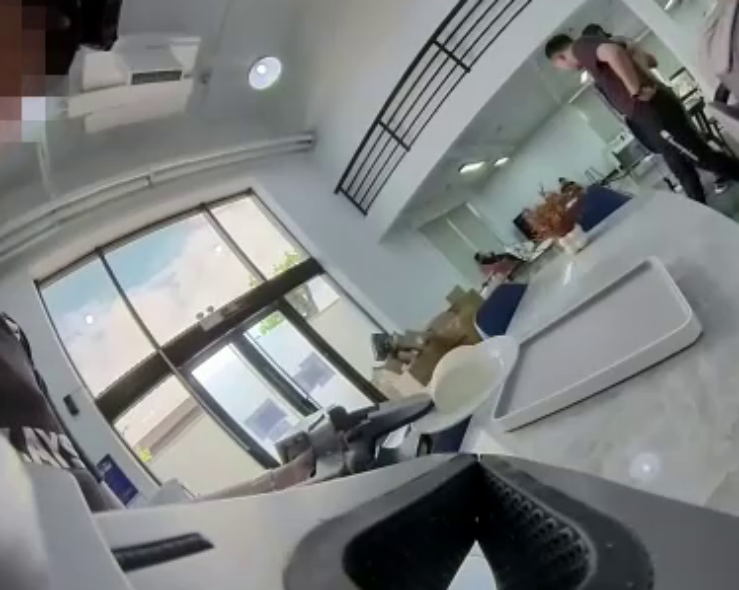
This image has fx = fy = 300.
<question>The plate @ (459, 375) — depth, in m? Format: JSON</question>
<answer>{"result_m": 0.30}</answer>
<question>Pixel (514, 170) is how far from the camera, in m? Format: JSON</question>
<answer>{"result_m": 5.53}</answer>
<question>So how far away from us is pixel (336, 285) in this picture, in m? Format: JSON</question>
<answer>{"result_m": 4.78}</answer>
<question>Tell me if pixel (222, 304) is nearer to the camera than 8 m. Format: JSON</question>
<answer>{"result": true}</answer>
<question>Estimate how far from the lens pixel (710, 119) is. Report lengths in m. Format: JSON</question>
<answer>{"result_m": 1.16}</answer>
